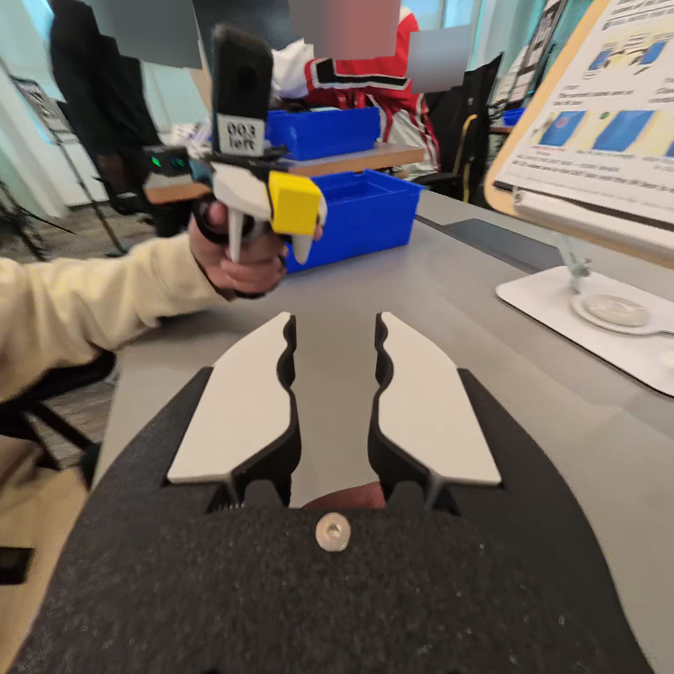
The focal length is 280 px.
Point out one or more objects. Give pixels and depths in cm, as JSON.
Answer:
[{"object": "white-based instruction board stand", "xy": [583, 317], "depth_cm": 33.9}]

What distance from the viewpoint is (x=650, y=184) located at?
229 mm

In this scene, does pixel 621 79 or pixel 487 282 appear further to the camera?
pixel 487 282

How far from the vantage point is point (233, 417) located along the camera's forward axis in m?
0.075

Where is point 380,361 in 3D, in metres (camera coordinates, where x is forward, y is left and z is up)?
(0.100, -0.016, -0.009)

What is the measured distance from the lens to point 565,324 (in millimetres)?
337

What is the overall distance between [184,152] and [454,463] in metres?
0.937

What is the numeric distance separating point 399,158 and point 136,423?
34.53 inches

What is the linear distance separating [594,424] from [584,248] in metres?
0.401

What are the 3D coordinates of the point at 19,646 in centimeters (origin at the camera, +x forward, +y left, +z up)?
(22.0, 24.7, -24.1)

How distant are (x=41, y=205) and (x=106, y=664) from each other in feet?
18.046

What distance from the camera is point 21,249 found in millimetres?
2800

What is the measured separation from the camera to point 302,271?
0.497 metres

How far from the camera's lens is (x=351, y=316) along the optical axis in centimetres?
38.5

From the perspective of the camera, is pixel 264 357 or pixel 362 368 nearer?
pixel 264 357

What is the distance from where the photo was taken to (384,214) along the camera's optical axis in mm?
488

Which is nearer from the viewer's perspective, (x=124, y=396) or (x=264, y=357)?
(x=264, y=357)

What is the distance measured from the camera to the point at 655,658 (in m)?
0.142
